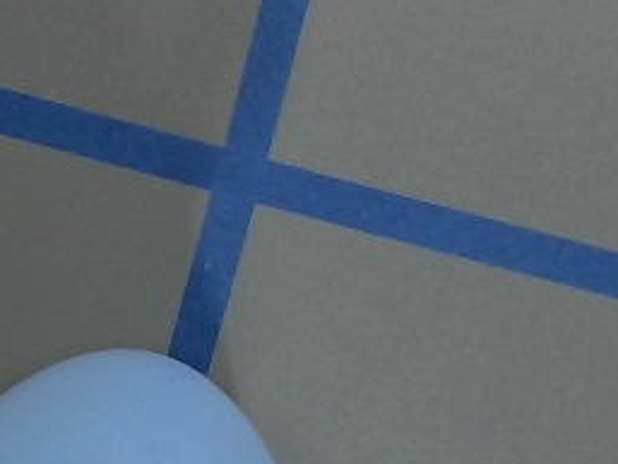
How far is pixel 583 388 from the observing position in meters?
0.262

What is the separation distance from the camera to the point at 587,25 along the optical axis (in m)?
0.250

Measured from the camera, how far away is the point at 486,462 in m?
0.262

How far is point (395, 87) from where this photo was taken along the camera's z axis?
247 millimetres

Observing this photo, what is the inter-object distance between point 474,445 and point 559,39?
93 millimetres

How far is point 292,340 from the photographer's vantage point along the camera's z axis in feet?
0.829

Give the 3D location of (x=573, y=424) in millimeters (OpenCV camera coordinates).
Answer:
(59, 43, 263)

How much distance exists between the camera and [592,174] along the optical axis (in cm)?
25.5

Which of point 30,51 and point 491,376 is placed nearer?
point 30,51

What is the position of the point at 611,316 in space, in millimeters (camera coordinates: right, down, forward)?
(67, 18, 261)

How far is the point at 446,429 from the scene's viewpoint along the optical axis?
26.0 centimetres

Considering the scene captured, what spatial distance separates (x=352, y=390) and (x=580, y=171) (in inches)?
2.76

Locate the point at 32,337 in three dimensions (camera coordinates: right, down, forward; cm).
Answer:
(-6.1, 2.4, 24.5)

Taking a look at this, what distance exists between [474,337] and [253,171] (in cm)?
6.2

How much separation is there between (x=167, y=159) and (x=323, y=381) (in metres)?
0.061

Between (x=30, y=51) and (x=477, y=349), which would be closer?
(x=30, y=51)

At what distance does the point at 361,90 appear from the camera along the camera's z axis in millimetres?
246

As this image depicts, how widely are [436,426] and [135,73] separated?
0.341 feet

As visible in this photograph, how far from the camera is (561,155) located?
0.254 meters
